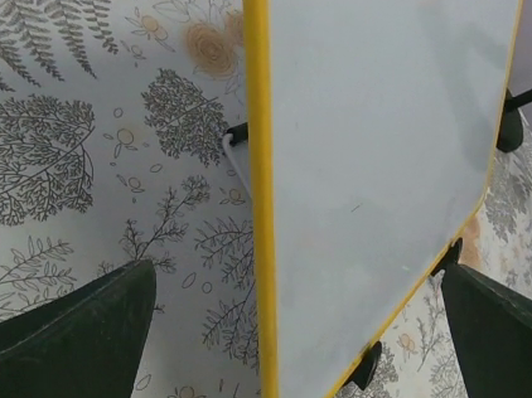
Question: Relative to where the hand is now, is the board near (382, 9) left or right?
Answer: right

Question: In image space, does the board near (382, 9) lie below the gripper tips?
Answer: no

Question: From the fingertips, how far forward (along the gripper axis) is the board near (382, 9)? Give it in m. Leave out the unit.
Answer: 0.111

